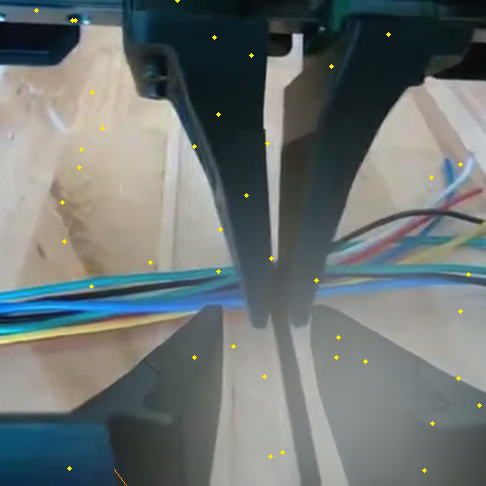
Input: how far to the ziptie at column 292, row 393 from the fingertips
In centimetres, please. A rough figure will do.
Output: The gap is 3 cm.
